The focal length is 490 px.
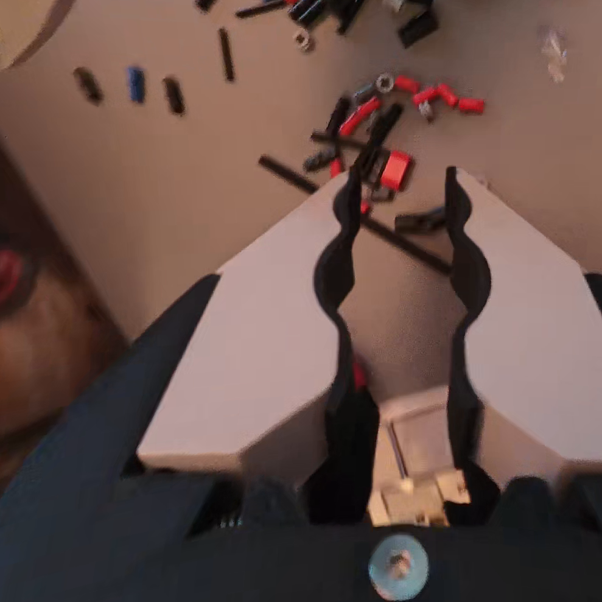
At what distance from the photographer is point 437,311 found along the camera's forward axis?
7.65 inches

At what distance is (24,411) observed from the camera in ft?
0.658

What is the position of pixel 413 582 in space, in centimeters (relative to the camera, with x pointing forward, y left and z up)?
(5.4, -1.2, -2.8)

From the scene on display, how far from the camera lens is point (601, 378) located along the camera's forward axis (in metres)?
0.068

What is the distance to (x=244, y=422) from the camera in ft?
0.242

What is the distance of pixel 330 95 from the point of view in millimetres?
201

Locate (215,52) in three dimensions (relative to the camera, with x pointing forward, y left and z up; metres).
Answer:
(0.220, 0.037, 0.115)

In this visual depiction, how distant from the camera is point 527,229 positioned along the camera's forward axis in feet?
0.318

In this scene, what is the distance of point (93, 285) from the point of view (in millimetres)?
259

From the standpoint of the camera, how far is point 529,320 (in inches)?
3.08

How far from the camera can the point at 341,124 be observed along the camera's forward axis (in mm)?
198

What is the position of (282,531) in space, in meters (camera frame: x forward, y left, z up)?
(0.058, 0.001, -0.023)
